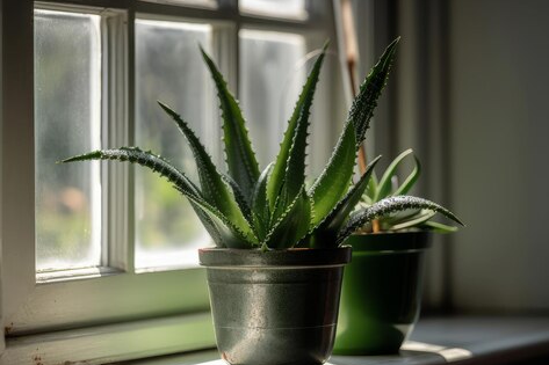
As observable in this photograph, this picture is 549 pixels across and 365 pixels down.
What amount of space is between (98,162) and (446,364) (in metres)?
0.48

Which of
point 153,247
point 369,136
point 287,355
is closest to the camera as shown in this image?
point 287,355

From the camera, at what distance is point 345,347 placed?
3.69ft

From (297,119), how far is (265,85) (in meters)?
0.31

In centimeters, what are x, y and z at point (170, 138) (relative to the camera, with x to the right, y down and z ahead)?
(-14, -6, 119)

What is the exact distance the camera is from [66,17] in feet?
3.57

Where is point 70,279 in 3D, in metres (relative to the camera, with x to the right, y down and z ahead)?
(-0.23, 0.11, 1.05)

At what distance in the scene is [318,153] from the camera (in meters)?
1.40

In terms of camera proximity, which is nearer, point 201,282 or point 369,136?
point 201,282

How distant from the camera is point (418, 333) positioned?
1.32m

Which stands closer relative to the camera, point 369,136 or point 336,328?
point 336,328

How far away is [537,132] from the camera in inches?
57.2

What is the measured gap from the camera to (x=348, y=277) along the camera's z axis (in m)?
1.11

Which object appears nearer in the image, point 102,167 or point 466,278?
point 102,167

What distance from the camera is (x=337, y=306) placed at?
100 cm

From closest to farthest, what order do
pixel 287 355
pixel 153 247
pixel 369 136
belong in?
pixel 287 355, pixel 153 247, pixel 369 136

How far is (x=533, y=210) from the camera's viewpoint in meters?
1.46

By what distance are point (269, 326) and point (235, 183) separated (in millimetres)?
166

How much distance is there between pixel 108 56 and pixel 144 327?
13.0 inches

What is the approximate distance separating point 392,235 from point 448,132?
18.9 inches

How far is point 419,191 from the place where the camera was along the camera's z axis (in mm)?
1508

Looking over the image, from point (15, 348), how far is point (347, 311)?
39 centimetres

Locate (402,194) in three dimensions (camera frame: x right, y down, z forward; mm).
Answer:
(156, 14, 1138)
